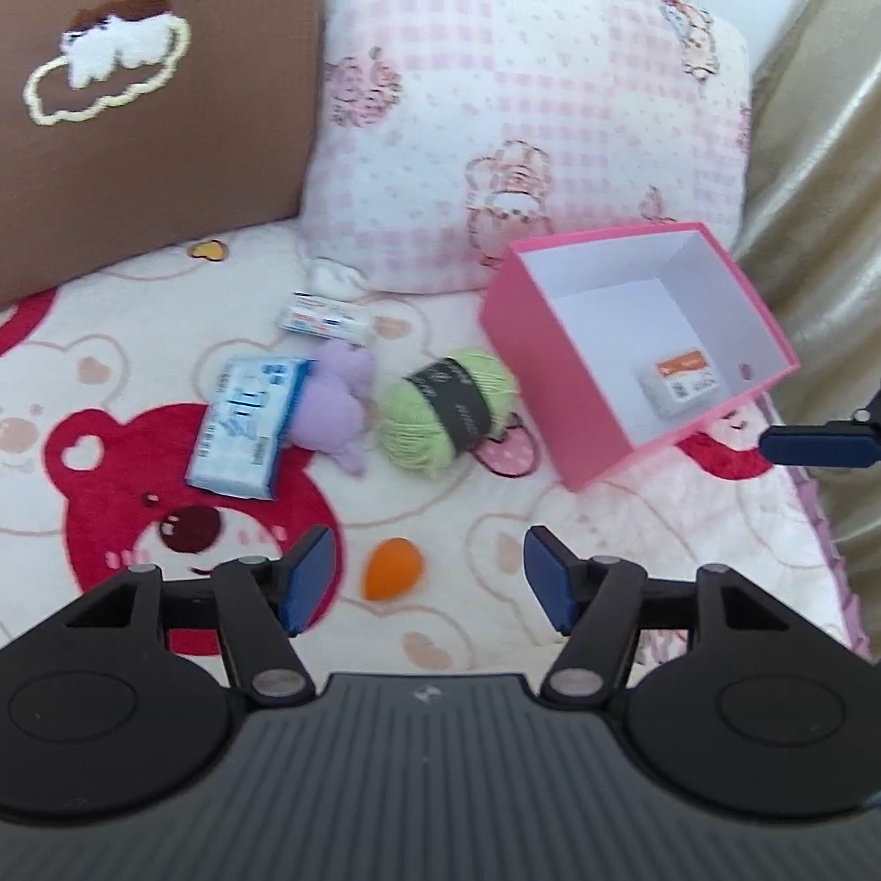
The breadth of the orange egg-shaped sponge near (394, 567) is about 4.3 centimetres.
Taking depth into account, the bear-print blanket near (33, 454) and the pink checked pillow near (474, 123) are 50.3 centimetres apart.
The depth of the pink checked pillow near (474, 123) is 42.2 centimetres.
